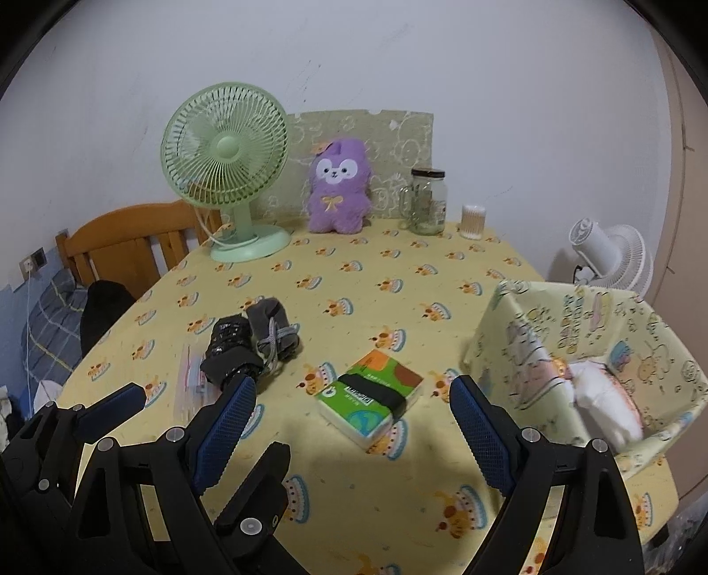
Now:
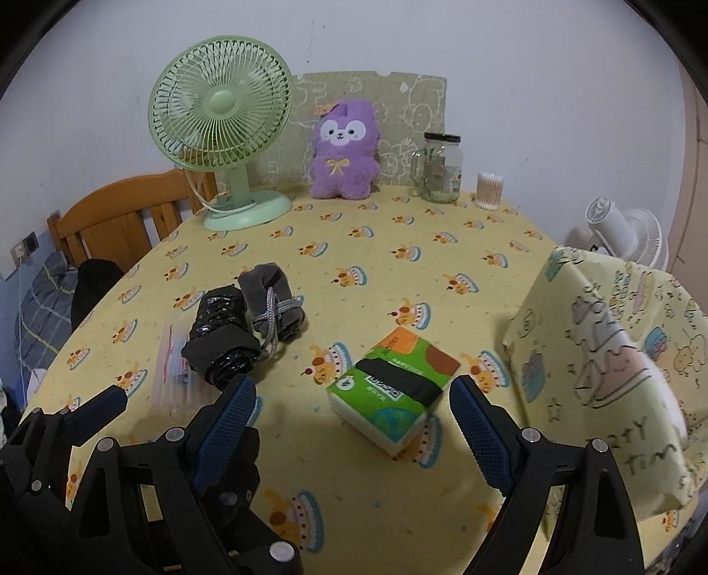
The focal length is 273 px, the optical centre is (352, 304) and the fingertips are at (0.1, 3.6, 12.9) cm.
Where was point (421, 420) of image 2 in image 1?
[388, 421]
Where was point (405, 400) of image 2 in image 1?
[374, 405]
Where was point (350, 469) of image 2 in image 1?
[332, 458]
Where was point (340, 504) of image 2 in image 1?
[323, 485]
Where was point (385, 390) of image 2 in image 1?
[359, 397]
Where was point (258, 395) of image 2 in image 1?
[260, 401]
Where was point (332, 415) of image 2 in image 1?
[318, 417]
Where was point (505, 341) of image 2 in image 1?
[465, 360]
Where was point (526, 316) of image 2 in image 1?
[479, 338]
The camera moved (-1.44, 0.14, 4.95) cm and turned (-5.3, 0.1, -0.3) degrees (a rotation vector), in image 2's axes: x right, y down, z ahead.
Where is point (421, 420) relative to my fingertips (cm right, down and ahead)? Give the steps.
Match in image 1: (388, 421)
Lens distortion: too large to triangulate
Depth ≈ 14.0 cm
Right of the camera ≈ 3.9 cm
Down from the camera ≈ 6.5 cm
From the fingertips = (right, down, depth) − fingertips = (3.9, 6.5, 14.0) − (0.1, 3.6, 12.9) = (3.8, 2.9, 1.1) cm
Would the fingertips close on that exact spot? no
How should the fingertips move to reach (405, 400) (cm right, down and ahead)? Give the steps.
Match in image 1: (374, 405)
Lens distortion: small
With the camera's turn undone = (374, 405) rotated by (5.3, -0.1, 0.3) degrees = (372, 377)
Shift in x = 372 − 405 = -33 px
Pixels from centre = 372 − 352 = 20 px
Depth = (focal length × move right − pixels from centre × move ahead) ÷ shift = (273 × (-1.44) − 20 × 4.95) ÷ (-33) = (-393.12 − 99) ÷ (-33) = -492.12 ÷ (-33) = 14.9 cm
Right of the camera ≈ 3.1 cm
Down from the camera ≈ 5.6 cm
From the fingertips = (right, down, depth) − fingertips = (3.1, 5.6, 14.9) − (0.1, 3.6, 12.9) = (3.0, 2.0, 2.0) cm
Would the fingertips close on that exact spot? no
